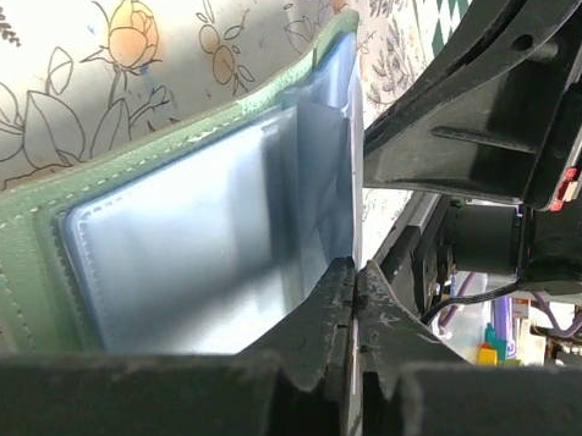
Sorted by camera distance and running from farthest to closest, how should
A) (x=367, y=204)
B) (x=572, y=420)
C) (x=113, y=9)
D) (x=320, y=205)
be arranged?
(x=367, y=204) → (x=320, y=205) → (x=113, y=9) → (x=572, y=420)

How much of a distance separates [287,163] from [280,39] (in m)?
0.08

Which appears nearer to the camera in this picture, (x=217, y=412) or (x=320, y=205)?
(x=217, y=412)

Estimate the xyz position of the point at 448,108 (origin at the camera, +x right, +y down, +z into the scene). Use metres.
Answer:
(0.058, -0.041, 0.187)

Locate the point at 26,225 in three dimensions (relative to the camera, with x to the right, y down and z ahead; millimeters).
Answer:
(-51, 1, 110)

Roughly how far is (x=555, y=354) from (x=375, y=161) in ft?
4.78

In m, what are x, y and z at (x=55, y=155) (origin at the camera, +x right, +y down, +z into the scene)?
(-0.051, -0.014, 0.122)

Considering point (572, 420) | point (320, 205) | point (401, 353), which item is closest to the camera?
point (572, 420)

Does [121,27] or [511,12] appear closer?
[121,27]

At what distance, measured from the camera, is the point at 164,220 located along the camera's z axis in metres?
0.13

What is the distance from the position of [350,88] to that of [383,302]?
0.07m

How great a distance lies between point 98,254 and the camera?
0.12 m

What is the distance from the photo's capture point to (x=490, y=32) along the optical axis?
19.4cm

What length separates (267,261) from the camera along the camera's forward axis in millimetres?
154

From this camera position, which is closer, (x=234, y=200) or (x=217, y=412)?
(x=217, y=412)

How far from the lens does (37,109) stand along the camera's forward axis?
0.12 meters

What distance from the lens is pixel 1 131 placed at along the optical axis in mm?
111

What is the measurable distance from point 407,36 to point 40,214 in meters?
0.30

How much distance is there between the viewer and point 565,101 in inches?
7.42

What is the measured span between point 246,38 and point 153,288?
97mm

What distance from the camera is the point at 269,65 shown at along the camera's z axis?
0.650 feet

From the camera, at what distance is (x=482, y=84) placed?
0.599 feet
